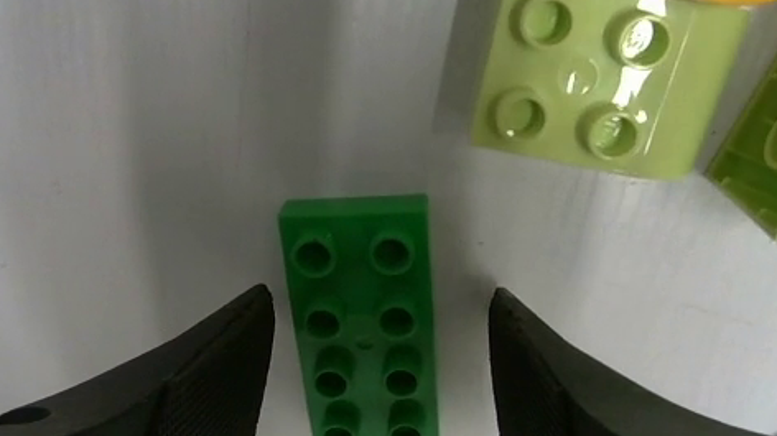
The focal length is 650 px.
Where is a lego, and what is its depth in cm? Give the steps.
Location: (356, 250)
Edge pixels: (294, 328), (434, 320)
Apparent size = sqrt((434 - 294)^2 + (328 - 320)^2) = 140 px
Actual size: about 3.0 cm
Distance = focal length * actual size / apparent size = 650 * 3.0 / 140 = 13.9 cm
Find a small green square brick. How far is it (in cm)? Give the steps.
Location: (604, 78)
Edge pixels: (489, 53), (716, 98)
Apparent size = sqrt((716 - 489)^2 + (98 - 53)^2) = 231 px
Actual size: about 4.1 cm
Distance = focal length * actual size / apparent size = 650 * 4.1 / 231 = 11.5 cm
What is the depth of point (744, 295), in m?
0.146
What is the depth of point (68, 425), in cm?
7.1
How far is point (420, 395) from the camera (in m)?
0.148
